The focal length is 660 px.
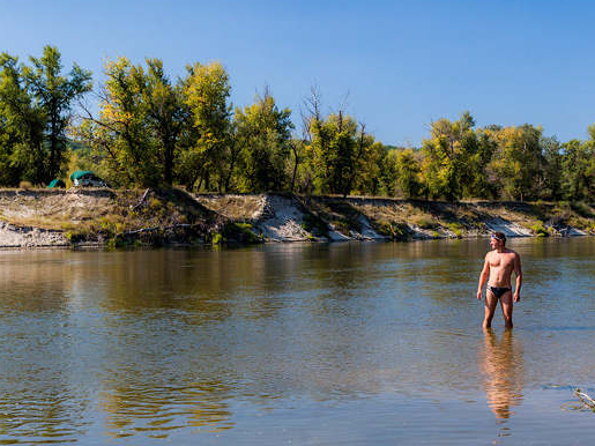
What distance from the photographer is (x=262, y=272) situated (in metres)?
31.2

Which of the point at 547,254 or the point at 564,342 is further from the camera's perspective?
the point at 547,254

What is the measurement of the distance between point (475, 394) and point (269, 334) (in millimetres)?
6280

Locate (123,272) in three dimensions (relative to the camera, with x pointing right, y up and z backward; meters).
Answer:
(-7.96, -2.23, -30.60)

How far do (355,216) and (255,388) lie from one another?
63.5 meters

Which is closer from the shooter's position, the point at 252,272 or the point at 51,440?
the point at 51,440

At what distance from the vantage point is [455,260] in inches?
1508

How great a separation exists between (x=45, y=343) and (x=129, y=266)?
2055 centimetres

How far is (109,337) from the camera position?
1438 cm

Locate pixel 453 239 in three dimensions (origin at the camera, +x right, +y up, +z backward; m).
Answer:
(17.03, -1.81, -71.52)

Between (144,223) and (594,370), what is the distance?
1944 inches

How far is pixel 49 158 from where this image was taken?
67.8 meters

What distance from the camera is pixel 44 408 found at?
9066 mm

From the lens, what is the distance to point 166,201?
199 ft

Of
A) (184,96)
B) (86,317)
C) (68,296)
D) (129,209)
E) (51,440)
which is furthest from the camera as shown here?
(184,96)

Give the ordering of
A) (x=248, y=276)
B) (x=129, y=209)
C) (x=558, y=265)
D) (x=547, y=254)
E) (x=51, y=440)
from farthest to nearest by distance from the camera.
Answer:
(x=129, y=209) > (x=547, y=254) > (x=558, y=265) > (x=248, y=276) > (x=51, y=440)

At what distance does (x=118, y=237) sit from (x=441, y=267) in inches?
1203

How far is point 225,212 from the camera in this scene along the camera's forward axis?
65.9 meters

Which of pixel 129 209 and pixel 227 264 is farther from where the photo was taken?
pixel 129 209

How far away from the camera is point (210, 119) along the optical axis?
228ft

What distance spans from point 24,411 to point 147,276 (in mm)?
19780

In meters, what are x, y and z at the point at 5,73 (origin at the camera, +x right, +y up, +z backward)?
(-28.26, 14.51, -64.36)

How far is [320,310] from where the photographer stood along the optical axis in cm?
1868
